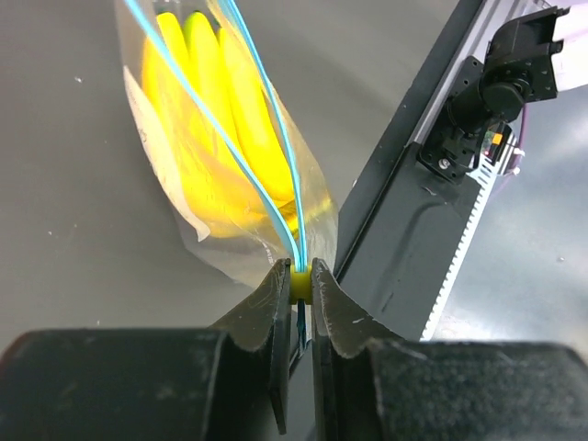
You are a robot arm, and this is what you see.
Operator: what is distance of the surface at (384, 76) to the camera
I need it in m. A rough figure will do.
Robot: 0.47 meters.
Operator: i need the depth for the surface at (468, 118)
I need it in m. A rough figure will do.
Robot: 0.45 meters.
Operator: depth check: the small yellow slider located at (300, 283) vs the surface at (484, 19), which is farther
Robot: The surface at (484, 19).
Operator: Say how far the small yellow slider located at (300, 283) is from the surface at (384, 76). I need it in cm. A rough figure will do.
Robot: 42 centimeters.
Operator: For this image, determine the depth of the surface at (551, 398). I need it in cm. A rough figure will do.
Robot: 3 centimeters.
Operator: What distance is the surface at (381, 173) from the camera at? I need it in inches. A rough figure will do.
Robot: 18 inches.
